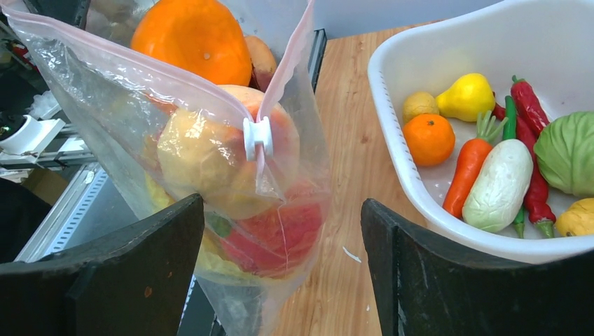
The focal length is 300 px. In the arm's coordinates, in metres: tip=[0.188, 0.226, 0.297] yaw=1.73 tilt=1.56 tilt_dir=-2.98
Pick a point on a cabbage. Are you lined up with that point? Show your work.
Cabbage: at (564, 147)
Spot straight below the gripper: (353, 324)
Gap right in the image ~ 0.263 m
Gap up in the image ~ 0.146 m
Image right, in the arm's axes = (cos(yaw), sin(yaw)) = (cos(1.73), sin(1.73)) = (-0.159, 0.987)
Image up, in the arm's axes = (-sin(yaw), cos(yaw)) = (-0.987, -0.159)
Move = gap right * image right + gap up * image up = 0.263 * (-0.159, 0.987) + 0.146 * (-0.987, -0.159) = (-0.186, 0.236) m
New position = tip + move = (0.188, 0.226) + (-0.186, 0.236) = (0.002, 0.462) m
Distance to move = sqrt((-0.186)**2 + 0.236**2) = 0.300 m
Lined up (within 0.02 m)? 0.300 >= 0.02, so no
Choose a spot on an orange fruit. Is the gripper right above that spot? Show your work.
Orange fruit: at (429, 136)
Spot straight below the gripper: (353, 324)
Gap right in the image ~ 0.139 m
Gap up in the image ~ 0.209 m
Image right, in the arm's axes = (cos(yaw), sin(yaw)) = (cos(1.73), sin(1.73)) = (-0.159, 0.987)
Image up, in the arm's axes = (-sin(yaw), cos(yaw)) = (-0.987, -0.159)
Move = gap right * image right + gap up * image up = 0.139 * (-0.159, 0.987) + 0.209 * (-0.987, -0.159) = (-0.228, 0.104) m
New position = tip + move = (0.188, 0.226) + (-0.228, 0.104) = (-0.040, 0.330) m
Distance to move = sqrt((-0.228)**2 + 0.104**2) = 0.251 m
Lined up (within 0.02 m)? 0.251 >= 0.02, so no
